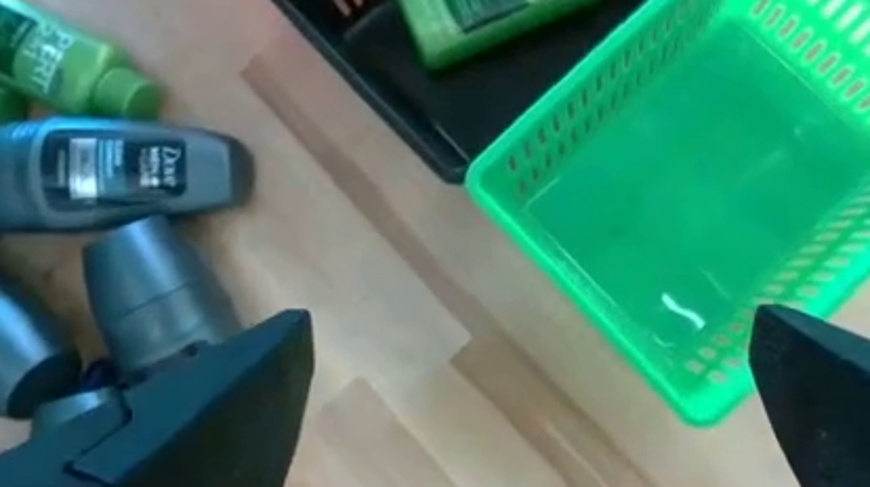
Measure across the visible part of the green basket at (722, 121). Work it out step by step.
Actual size: about 11.3 cm
Endpoints: (626, 20), (869, 276)
Size in pixels = sqrt((869 - 626)^2 + (276 - 20)^2) = 353 px
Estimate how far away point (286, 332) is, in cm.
9.6
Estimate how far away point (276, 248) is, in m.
0.286
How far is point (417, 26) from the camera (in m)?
0.268
